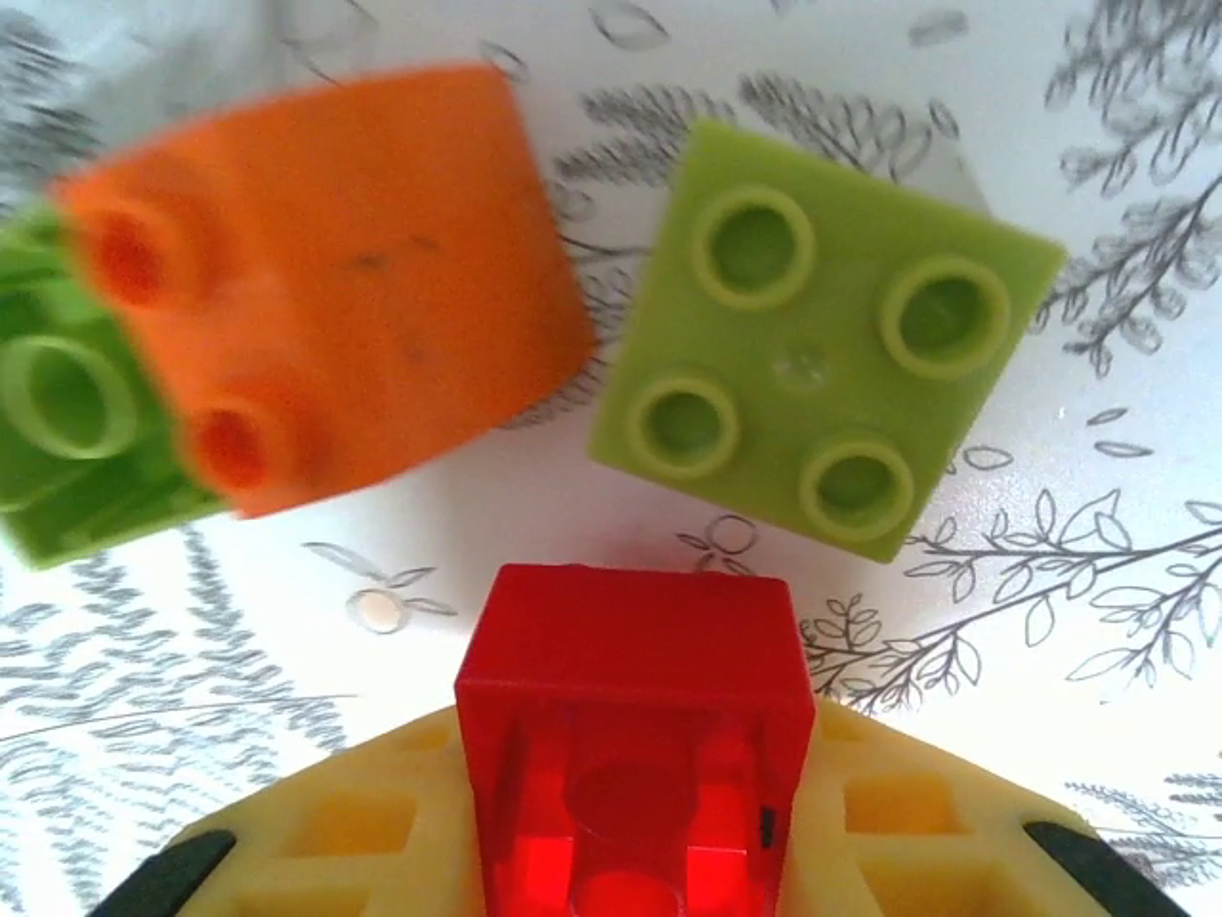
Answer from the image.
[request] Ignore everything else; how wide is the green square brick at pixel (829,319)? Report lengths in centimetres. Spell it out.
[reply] three centimetres
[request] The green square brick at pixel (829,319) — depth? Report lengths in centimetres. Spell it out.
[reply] six centimetres
